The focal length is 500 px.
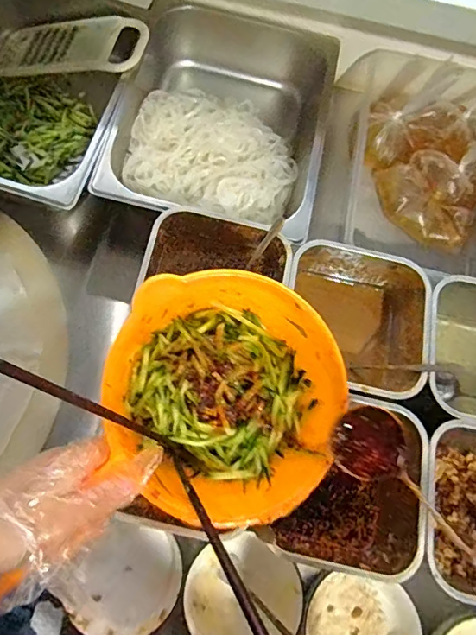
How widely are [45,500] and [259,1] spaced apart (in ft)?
2.18

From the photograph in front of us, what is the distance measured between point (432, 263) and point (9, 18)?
0.71 metres

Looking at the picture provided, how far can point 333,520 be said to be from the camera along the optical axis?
1.892 ft

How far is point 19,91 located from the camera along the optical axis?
0.67m

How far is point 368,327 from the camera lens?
63.1 centimetres

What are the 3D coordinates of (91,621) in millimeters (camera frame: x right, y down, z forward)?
(-140, 285, 503)

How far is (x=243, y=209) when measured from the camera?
0.63 metres

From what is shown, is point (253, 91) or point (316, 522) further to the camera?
point (253, 91)

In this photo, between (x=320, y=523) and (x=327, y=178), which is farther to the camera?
(x=327, y=178)

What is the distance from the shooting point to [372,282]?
1.987 feet

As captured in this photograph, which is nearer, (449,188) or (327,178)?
(449,188)

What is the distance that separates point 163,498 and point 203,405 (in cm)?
7.9

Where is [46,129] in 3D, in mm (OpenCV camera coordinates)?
(-270, -267, 670)

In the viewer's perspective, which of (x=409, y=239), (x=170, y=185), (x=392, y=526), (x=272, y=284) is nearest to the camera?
(x=272, y=284)

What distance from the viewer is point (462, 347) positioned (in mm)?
682

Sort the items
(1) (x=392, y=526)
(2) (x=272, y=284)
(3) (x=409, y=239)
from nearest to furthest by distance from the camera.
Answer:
(2) (x=272, y=284)
(1) (x=392, y=526)
(3) (x=409, y=239)

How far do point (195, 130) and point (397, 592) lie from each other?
582mm

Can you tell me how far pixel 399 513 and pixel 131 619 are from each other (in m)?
0.29

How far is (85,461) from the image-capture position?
355mm

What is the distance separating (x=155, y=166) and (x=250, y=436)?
1.242ft

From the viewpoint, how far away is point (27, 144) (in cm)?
66.2

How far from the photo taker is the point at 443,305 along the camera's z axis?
2.250 feet

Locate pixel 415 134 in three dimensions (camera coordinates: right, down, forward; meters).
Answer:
(0.257, -0.267, 0.716)
